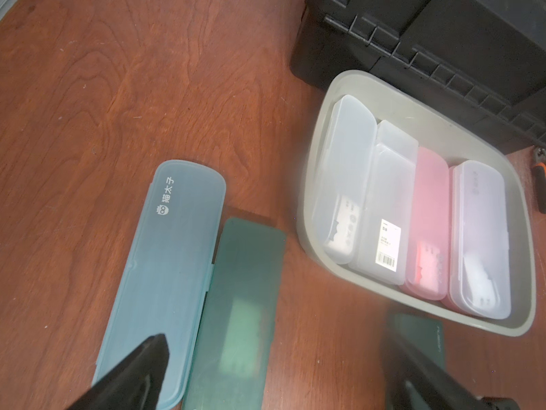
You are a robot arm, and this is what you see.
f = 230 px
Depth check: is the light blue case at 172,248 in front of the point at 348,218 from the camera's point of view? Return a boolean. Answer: True
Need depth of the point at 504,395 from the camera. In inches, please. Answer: Roughly 12.5 in.
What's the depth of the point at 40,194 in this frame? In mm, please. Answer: Roughly 222 mm.
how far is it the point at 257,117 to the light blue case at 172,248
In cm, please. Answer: Roughly 19.1 cm.
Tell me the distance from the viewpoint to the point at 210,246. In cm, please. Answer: Roughly 23.8 cm.
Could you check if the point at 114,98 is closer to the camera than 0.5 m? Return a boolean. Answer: True
